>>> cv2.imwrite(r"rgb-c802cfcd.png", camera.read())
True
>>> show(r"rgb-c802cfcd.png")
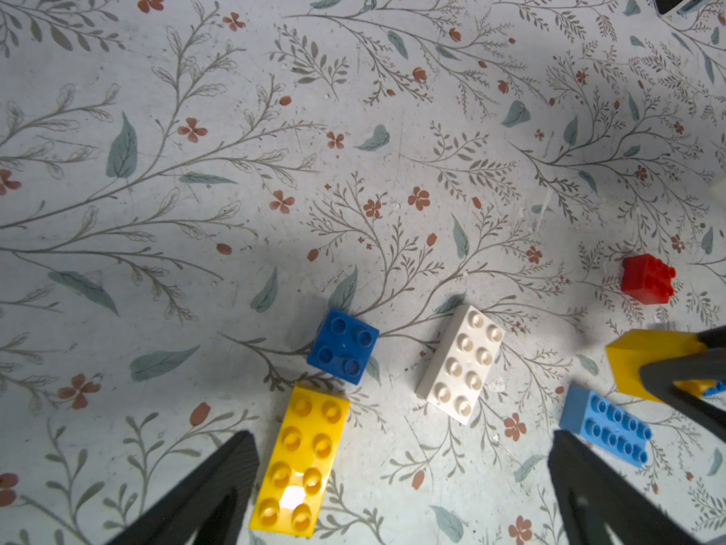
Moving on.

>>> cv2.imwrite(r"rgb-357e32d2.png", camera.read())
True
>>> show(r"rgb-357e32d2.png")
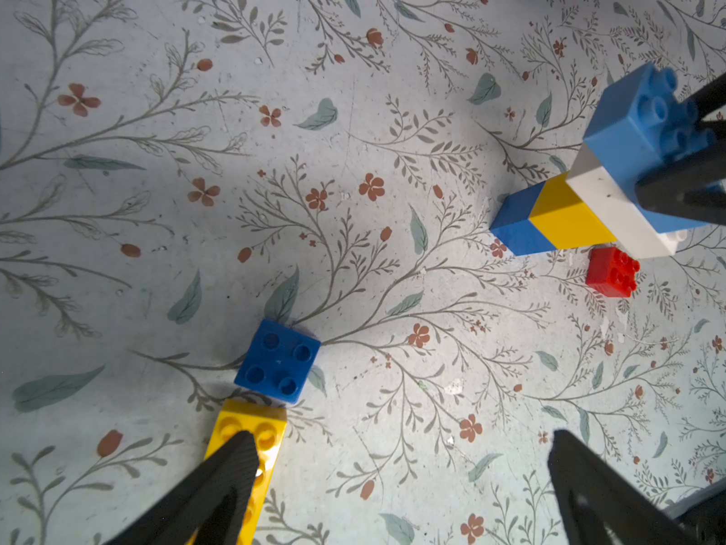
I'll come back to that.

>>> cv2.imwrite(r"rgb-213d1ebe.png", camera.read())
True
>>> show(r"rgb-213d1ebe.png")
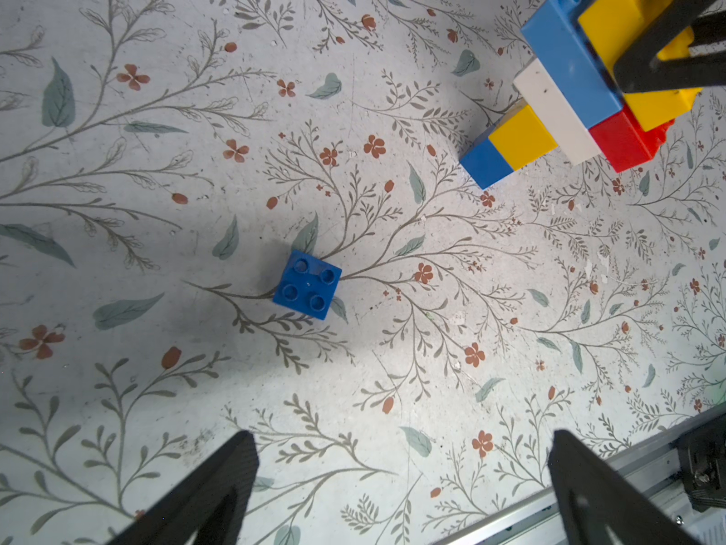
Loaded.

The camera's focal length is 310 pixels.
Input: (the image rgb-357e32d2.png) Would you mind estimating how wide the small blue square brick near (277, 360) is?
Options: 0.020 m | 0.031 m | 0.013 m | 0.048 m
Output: 0.031 m
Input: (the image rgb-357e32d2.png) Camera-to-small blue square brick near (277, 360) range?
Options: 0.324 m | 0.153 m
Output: 0.153 m
